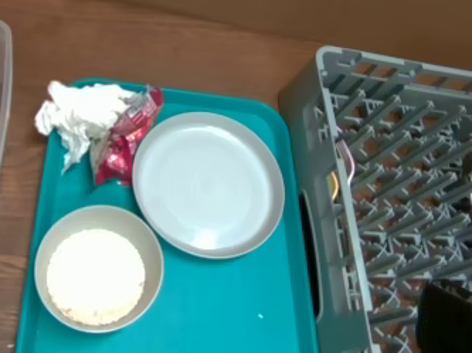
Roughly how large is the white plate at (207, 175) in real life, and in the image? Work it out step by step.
Real span ≈ 18.7 cm
Edges: (134, 160), (281, 209)
Apparent span = √((281 - 134)² + (209 - 160)²) = 155 px
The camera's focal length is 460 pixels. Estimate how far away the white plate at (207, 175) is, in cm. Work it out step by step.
Depth = focal length × real span / apparent span = 460 × 18.7 / 155 = 55.5 cm
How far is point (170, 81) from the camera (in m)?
0.630
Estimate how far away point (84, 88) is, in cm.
52.3
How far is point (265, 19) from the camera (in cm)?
70.1
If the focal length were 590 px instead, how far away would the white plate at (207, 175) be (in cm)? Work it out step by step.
Depth = focal length × real span / apparent span = 590 × 18.7 / 155 = 71.2 cm
